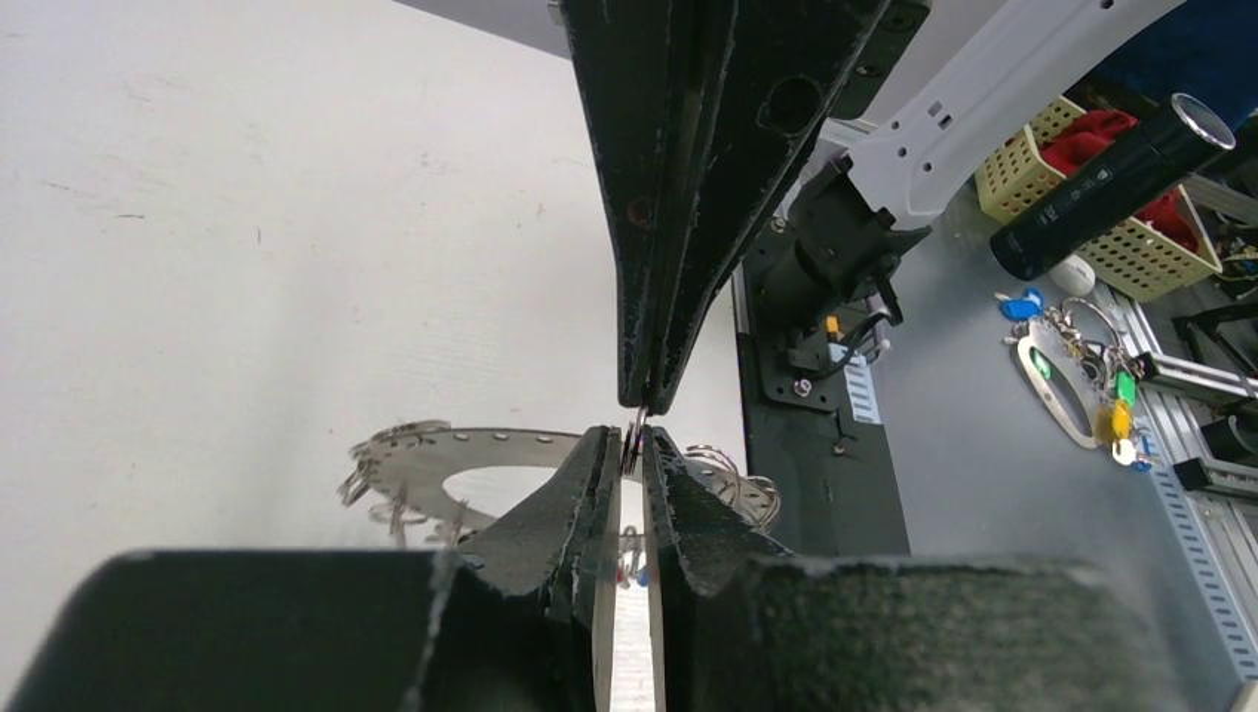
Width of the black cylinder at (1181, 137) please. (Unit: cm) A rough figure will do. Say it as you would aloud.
Six centimetres
